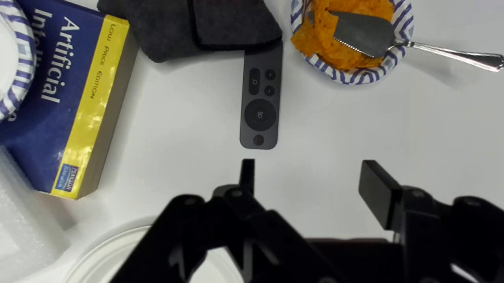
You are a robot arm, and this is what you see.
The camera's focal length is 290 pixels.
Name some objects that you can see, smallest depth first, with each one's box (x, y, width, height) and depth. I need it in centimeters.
- patterned paper bowl: [0, 0, 36, 122]; 23.9 cm
- white foam block: [0, 147, 69, 135]; 26.8 cm
- blue yellow book: [0, 0, 138, 199]; 27.9 cm
- dark gray cloth: [98, 0, 108, 63]; 28.9 cm
- dark gray cloth: [189, 0, 93, 50]; 30.6 cm
- orange tortilla chip: [291, 18, 32, 39]; 31.6 cm
- white plate: [65, 226, 178, 57]; 32.5 cm
- orange tortilla chip: [315, 11, 23, 38]; 34.2 cm
- black remote control: [240, 40, 43, 110]; 34.6 cm
- patterned paper bowl: [291, 0, 123, 85]; 34.8 cm
- silver cake server: [331, 11, 173, 61]; 35.0 cm
- orange tortilla chip: [324, 40, 43, 30]; 35.2 cm
- orange tortilla chip: [357, 57, 27, 11]; 35.5 cm

